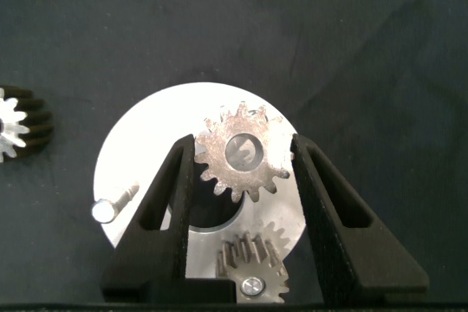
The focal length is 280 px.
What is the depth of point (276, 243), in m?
0.184
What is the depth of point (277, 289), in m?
0.158
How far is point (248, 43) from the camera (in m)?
0.167
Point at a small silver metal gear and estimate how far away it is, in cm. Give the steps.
Location: (243, 169)
Edge pixels: (243, 102), (243, 191)
Size in the image = 191 - 102 = 89 px
Physical size ≈ 3.6 cm
Depth = focal length * physical size / size in the image = 280 * 3.6 / 89 = 11.3 cm
